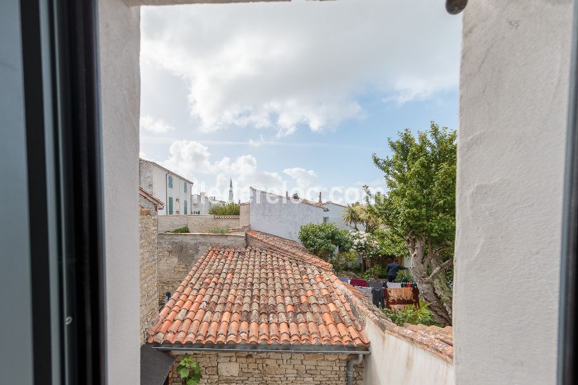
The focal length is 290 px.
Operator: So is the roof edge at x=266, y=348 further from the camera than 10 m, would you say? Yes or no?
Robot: No.
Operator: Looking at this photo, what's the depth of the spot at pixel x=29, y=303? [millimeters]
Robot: Estimated at 1720 mm.
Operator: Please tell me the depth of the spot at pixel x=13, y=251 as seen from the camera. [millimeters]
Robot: About 1696 mm.
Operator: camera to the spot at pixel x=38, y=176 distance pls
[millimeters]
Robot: Close to 1738 mm.
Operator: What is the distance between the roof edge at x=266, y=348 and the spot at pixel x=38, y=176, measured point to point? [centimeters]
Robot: Somewhere around 400.8 cm.
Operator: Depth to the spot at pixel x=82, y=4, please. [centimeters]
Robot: I'd say 183.0 cm.
